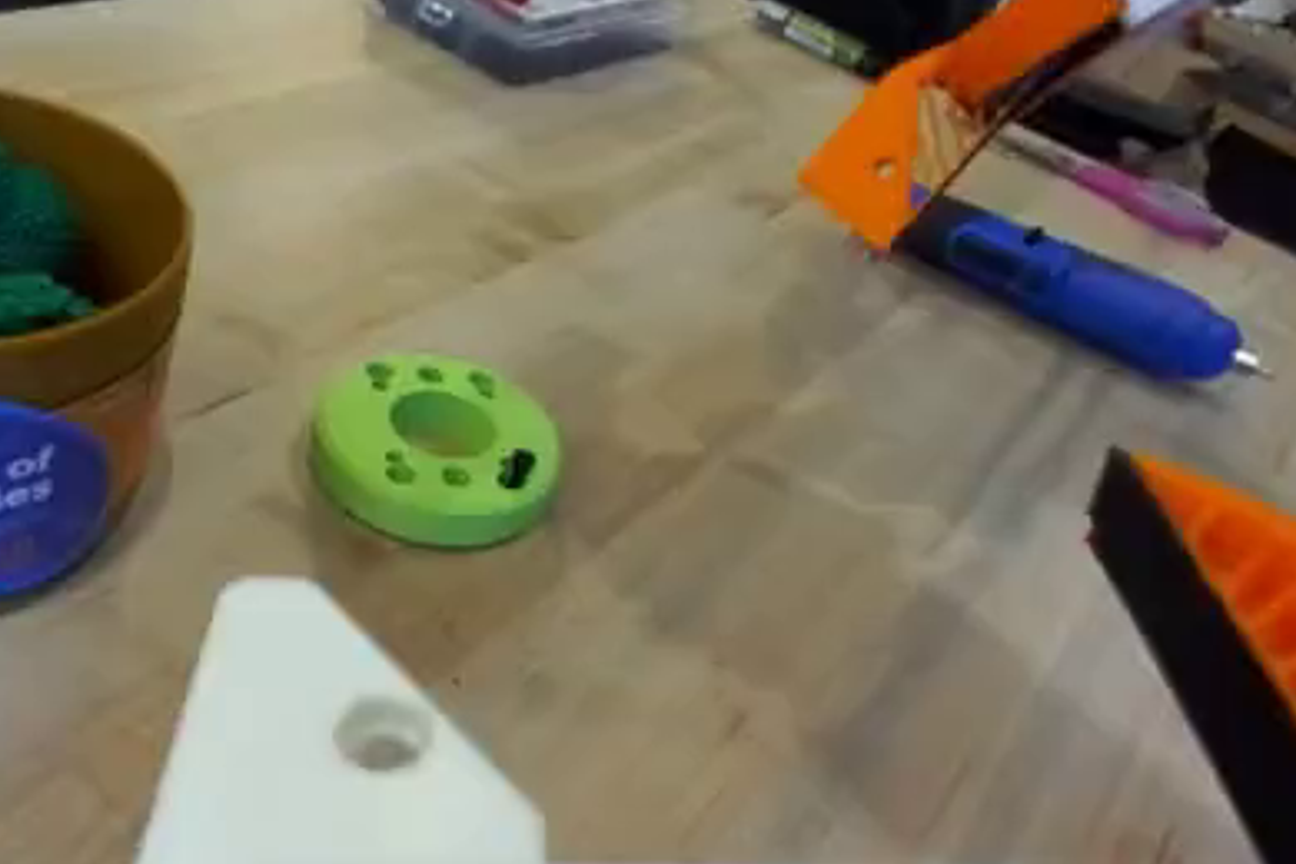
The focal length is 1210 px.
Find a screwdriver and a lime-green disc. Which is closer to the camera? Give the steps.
Screwdriver: pixel (1081, 290), depth ≈ 63.5 cm
Lime-green disc: pixel (430, 436), depth ≈ 44.3 cm
Comparison: 44.3 < 63.5
Closer: lime-green disc
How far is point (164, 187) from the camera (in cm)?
35.4
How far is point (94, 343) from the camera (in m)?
0.294
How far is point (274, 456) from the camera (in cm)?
41.9
